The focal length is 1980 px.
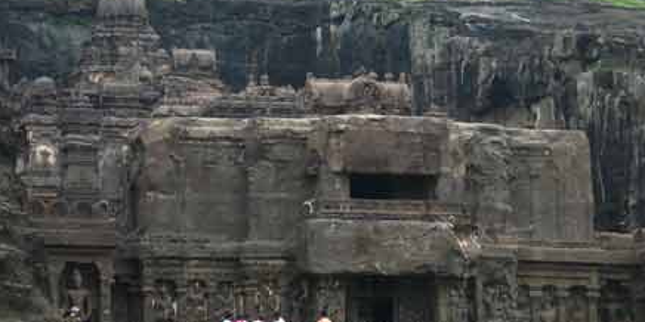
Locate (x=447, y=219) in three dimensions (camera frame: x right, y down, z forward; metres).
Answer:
(4.12, 1.92, 65.09)

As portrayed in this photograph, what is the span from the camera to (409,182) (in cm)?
6780

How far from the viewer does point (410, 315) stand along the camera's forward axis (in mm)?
64962

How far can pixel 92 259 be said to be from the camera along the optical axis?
64.5 meters

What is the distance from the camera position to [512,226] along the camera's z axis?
6963 centimetres

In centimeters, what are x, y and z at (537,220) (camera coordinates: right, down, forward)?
(761, 212, 6989)

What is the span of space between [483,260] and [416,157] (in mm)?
4126

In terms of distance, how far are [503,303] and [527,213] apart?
4.67 meters

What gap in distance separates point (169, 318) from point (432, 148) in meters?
10.6

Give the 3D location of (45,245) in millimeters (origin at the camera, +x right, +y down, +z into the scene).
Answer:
(-8511, 2610, 60672)

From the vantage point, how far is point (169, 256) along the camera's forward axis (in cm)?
6503

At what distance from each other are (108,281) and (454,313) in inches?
446

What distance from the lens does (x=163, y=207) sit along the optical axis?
216 ft

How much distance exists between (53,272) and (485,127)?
16.7 meters

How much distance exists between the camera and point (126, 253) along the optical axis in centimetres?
6597

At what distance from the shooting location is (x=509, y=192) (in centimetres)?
6985

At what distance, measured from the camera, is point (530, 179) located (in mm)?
70167

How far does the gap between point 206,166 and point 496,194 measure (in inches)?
411
